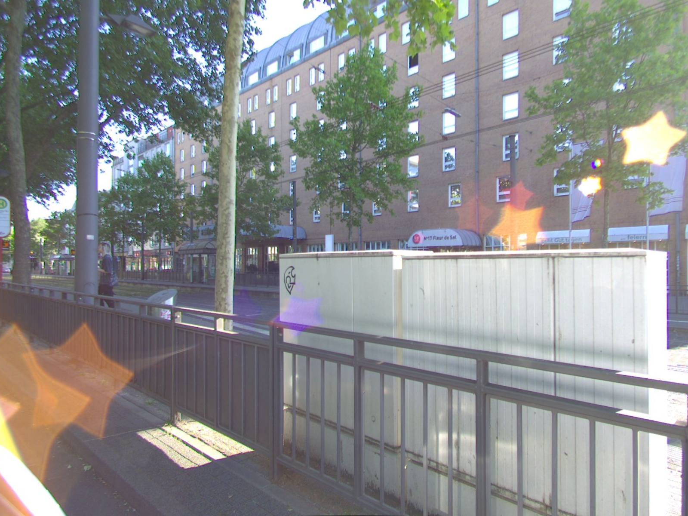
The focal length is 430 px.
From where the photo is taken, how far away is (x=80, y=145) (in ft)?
19.9

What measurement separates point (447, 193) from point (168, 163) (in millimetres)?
25707

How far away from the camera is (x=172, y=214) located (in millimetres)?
41315

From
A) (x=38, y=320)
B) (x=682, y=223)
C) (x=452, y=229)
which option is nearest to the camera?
(x=38, y=320)

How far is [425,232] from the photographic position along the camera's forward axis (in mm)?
30556

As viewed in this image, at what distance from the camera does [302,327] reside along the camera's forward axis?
11404mm

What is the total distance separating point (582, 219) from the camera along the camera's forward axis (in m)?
21.3

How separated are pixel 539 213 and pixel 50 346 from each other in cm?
2744

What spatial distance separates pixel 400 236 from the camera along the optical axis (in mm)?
35572

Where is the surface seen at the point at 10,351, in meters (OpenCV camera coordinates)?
(-5.36, 1.46, 7.05)

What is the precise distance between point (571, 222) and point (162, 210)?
32.6 meters

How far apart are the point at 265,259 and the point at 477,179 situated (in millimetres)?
27414

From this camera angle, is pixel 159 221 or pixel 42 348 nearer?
pixel 42 348

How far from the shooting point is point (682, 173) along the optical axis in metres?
18.6

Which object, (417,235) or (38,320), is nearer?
(38,320)

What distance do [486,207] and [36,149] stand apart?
26.9 meters

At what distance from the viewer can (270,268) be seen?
151 feet

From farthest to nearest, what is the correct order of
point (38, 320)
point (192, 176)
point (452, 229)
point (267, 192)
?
point (192, 176) → point (267, 192) → point (452, 229) → point (38, 320)

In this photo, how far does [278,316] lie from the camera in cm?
1399

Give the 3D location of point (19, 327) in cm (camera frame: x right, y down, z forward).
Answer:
(-612, 127, 825)

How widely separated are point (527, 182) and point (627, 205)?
19.6 feet

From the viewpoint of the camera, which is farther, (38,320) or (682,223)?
(682,223)

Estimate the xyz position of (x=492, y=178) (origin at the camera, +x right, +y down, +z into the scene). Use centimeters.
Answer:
(1045, -546, 2998)
